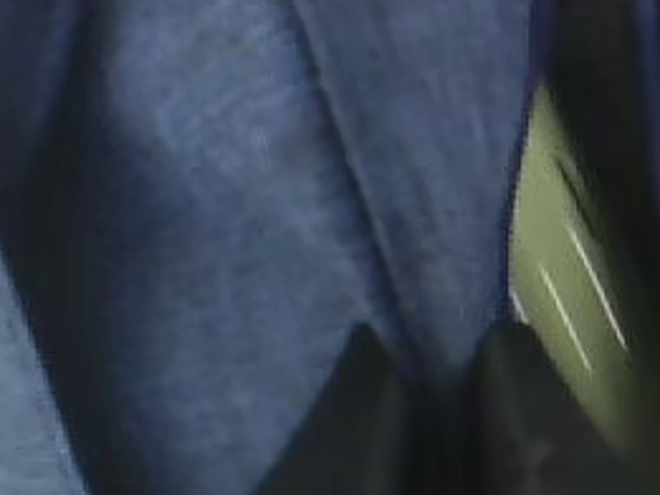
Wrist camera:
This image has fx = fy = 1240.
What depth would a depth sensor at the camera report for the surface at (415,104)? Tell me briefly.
Roughly 10.5 centimetres.
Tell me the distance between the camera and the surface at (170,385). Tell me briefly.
13.1 centimetres or so.
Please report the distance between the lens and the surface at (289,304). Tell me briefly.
11.5 centimetres, roughly.
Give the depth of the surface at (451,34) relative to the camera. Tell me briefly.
Approximately 10.6 centimetres.
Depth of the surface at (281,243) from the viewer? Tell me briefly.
Approximately 11.3 centimetres.
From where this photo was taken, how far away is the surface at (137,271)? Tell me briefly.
About 13.0 centimetres from the camera.
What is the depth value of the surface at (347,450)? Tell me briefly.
Around 9.4 centimetres.
